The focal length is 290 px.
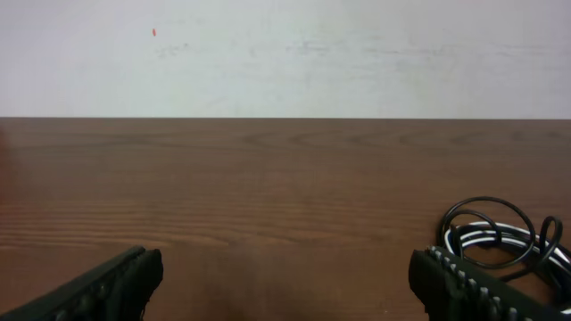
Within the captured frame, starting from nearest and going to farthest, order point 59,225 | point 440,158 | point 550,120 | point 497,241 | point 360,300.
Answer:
point 360,300
point 497,241
point 59,225
point 440,158
point 550,120

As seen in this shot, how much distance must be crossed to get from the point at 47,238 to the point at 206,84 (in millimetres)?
360

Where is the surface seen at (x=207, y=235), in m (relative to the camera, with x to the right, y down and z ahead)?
(-0.091, 0.085, 0.329)

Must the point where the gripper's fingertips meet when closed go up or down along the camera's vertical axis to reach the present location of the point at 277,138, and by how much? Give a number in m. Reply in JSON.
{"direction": "up", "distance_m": 0.075}

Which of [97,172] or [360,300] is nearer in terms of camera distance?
[360,300]

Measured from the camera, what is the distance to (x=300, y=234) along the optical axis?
0.34 m

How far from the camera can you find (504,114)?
64.7cm

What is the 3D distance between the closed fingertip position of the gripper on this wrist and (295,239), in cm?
24.0

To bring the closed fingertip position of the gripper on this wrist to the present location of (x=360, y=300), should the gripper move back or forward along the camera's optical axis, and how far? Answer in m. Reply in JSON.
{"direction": "forward", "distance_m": 0.170}

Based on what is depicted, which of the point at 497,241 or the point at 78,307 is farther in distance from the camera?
the point at 497,241

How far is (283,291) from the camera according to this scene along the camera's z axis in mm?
272

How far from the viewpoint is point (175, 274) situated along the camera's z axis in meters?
0.28

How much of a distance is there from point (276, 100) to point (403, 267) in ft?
1.32

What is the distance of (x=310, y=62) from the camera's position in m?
0.56

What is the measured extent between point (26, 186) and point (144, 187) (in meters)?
0.16

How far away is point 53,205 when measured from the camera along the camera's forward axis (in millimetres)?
365

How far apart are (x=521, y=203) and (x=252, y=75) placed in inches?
19.00

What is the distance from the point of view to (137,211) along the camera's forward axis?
36.0 cm

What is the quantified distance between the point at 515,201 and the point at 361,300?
0.954 ft

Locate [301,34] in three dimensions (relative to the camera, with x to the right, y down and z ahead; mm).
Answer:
(25, -234, 535)

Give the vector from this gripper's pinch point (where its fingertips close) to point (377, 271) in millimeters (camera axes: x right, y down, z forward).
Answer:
(93, 79, 199)

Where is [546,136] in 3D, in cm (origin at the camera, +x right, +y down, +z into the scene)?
(52.4, -4.9, 58.1)

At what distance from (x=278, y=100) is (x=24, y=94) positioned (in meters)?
0.49

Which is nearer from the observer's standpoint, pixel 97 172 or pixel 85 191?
pixel 85 191

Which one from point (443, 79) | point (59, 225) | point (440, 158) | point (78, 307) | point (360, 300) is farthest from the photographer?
point (443, 79)

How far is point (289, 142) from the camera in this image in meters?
0.53

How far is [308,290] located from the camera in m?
0.27
